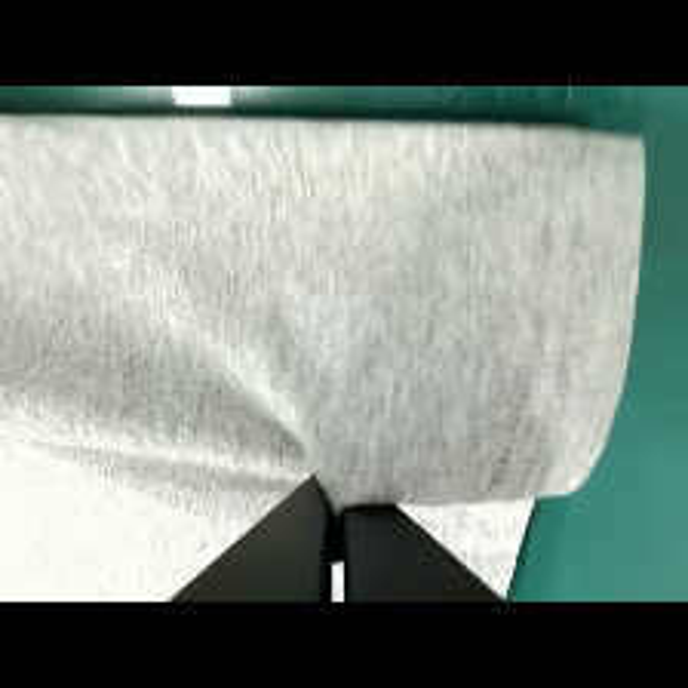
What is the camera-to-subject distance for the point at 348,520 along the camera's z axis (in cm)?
13.7

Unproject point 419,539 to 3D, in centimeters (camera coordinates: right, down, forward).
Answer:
(2.1, 2.7, 12.3)

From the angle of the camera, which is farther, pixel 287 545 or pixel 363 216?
pixel 363 216

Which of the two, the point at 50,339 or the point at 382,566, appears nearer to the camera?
the point at 382,566

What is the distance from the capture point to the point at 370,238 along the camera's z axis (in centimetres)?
21.2

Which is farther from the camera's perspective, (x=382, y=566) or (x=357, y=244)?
(x=357, y=244)

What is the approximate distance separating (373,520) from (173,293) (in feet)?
0.415

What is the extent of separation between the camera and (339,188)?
0.695 ft

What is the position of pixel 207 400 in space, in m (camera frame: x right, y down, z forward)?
(-0.032, 0.006, 0.244)

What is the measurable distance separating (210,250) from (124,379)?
5.7cm

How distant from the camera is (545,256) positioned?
20.8 cm

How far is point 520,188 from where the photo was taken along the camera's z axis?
8.08 inches

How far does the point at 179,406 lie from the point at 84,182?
0.080 m

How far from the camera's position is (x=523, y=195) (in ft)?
0.675

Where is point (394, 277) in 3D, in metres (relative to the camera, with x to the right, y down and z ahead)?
(0.029, -0.031, 0.211)

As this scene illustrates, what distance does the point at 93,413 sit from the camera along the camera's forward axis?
249 mm

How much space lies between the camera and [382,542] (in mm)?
123

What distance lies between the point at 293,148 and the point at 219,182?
0.025 m

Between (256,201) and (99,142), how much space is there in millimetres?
54

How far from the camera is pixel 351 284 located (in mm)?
214

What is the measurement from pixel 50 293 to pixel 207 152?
0.073m
